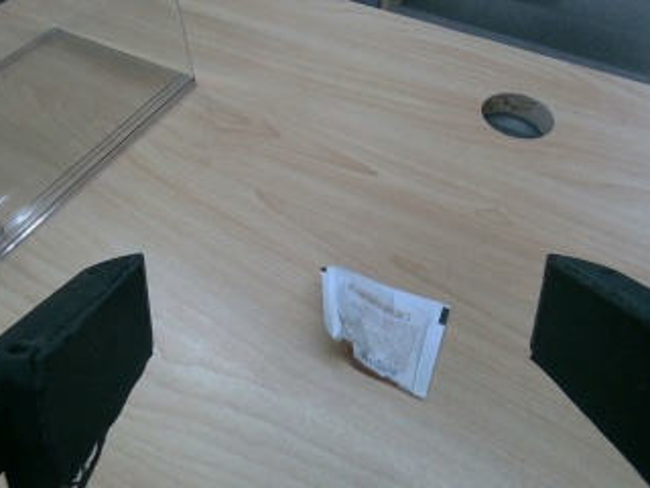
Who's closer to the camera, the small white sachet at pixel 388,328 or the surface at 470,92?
the small white sachet at pixel 388,328
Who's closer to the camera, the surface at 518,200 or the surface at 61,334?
the surface at 61,334
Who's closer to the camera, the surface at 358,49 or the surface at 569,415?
the surface at 569,415
